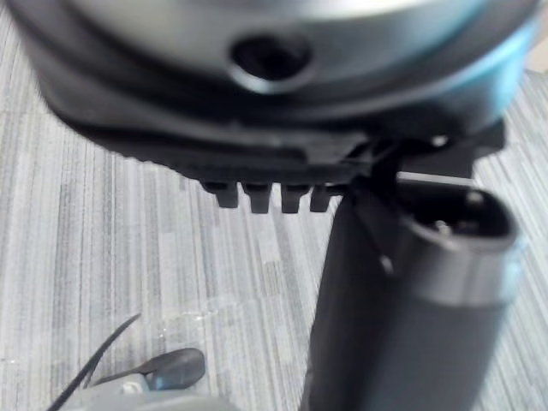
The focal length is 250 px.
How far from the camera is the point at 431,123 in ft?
0.161

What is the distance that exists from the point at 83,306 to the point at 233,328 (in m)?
0.299

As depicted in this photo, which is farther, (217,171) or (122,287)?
(122,287)

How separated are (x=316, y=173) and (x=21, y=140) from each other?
2.525 ft

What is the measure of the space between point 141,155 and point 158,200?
1.973 ft

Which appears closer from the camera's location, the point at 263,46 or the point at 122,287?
the point at 263,46

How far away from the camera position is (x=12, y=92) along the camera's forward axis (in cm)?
56.3

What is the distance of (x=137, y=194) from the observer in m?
0.586

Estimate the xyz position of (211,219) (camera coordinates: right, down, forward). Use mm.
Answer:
(-178, -7, 622)

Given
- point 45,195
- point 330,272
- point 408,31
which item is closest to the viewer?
point 408,31

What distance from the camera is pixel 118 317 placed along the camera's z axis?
51.6 cm

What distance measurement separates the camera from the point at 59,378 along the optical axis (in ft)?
1.523

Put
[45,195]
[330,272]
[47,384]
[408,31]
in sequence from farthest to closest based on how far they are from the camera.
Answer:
[45,195] > [47,384] > [330,272] > [408,31]

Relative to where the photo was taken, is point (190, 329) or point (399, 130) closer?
point (399, 130)

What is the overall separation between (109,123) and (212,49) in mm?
24

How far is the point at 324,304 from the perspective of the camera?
6.6 centimetres

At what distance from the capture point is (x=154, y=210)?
58.8cm

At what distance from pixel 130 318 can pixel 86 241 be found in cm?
18.4

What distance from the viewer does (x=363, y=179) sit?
0.062 meters

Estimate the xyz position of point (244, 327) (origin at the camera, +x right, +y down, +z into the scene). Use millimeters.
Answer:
(-92, 238, 582)

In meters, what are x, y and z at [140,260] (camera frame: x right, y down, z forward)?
(-0.311, 0.082, 0.553)

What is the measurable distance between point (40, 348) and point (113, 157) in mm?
407

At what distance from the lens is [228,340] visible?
1.852ft
